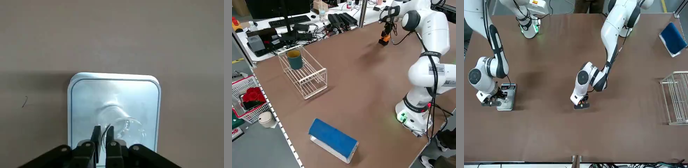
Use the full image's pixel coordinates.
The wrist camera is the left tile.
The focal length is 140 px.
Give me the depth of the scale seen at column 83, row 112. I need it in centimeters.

roughly 20.1 cm

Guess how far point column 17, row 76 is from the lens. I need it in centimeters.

roughly 21.4 cm

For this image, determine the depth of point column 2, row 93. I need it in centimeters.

roughly 21.4 cm

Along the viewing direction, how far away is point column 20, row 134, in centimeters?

roughly 22.5 cm

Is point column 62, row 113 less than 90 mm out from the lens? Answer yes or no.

no

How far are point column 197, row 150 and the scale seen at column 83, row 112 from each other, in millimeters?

roughly 244 mm

